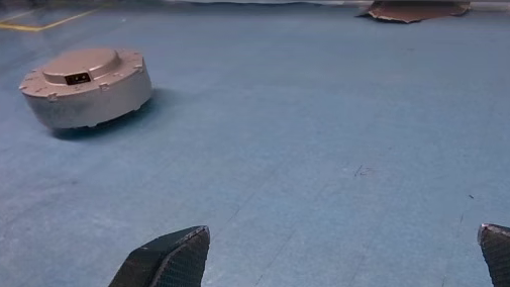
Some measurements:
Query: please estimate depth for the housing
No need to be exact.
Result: 319 millimetres
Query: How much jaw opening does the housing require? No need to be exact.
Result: 98 millimetres
